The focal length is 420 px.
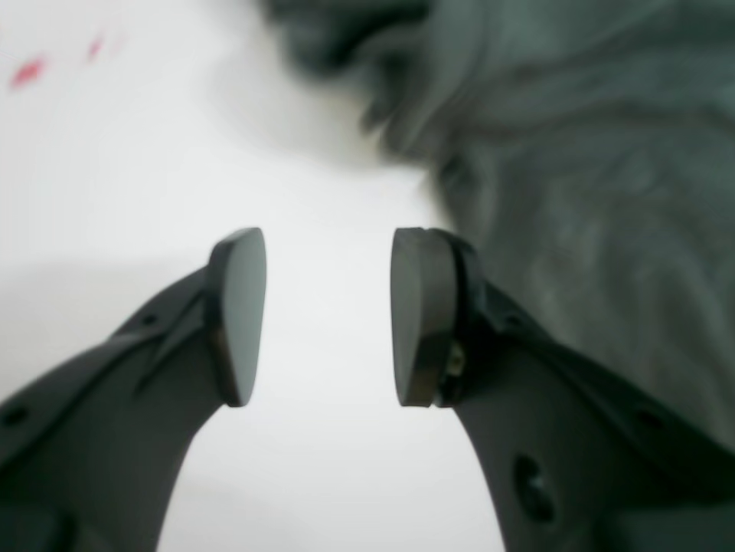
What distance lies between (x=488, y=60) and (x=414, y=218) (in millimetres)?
74

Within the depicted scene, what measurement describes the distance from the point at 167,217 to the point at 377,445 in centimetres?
16.6

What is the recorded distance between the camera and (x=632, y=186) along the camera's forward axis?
0.188 meters

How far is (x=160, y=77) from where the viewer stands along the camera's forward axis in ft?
0.675

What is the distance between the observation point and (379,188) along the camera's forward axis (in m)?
0.198

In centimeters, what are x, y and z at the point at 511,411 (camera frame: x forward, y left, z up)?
(7.8, -2.6, -2.5)

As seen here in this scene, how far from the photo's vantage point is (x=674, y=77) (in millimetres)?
177

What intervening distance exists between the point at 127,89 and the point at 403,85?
0.144 m

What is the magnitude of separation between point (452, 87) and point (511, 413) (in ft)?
0.502

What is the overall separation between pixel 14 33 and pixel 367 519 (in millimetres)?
332

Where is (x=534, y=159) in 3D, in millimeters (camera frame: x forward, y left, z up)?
(191, -74, 52)

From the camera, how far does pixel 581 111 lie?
0.184 m

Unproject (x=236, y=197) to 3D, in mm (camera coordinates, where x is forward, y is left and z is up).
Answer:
(210, 68, 40)

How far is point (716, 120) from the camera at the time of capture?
0.582 ft

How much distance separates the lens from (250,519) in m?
0.240

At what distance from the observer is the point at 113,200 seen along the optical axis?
222 mm

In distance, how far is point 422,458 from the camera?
0.217m

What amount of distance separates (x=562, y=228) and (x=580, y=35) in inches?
3.13
